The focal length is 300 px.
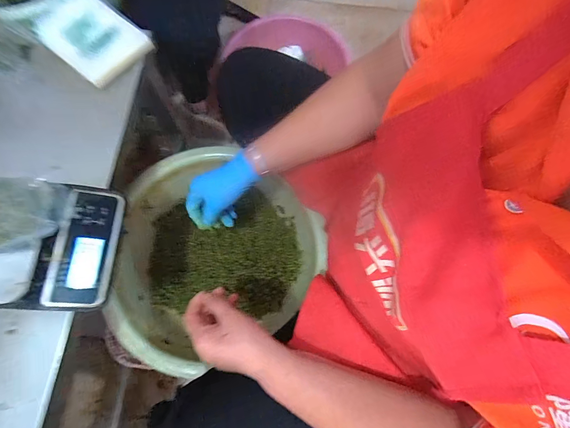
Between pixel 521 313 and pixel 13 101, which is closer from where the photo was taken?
pixel 521 313

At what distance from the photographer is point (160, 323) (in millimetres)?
539

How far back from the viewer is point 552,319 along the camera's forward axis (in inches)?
6.32

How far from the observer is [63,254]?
362mm

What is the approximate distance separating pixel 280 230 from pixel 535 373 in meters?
0.489

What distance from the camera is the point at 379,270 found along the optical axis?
0.295 m

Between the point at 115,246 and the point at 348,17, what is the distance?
1.022 meters

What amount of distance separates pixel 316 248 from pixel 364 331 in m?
0.191

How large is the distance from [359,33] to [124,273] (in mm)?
993

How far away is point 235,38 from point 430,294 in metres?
0.913

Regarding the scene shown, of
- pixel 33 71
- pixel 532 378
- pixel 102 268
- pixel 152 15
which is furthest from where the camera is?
pixel 152 15

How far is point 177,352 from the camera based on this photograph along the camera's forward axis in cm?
48.3

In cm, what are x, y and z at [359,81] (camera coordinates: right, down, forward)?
(8.6, -15.2, 34.9)

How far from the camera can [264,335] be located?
0.338 metres

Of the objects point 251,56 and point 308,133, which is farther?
point 251,56

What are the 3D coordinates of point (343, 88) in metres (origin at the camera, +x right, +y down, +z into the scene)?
(0.069, -0.148, 0.358)

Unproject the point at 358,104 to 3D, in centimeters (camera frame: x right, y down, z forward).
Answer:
(8.8, -13.1, 36.4)

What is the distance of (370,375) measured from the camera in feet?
1.089

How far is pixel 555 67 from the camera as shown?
0.166m

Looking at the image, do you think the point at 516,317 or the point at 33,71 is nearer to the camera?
the point at 516,317

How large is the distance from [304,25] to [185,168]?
2.218ft

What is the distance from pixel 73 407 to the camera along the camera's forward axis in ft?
2.502

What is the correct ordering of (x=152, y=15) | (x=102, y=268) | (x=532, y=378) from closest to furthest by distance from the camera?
(x=532, y=378), (x=102, y=268), (x=152, y=15)
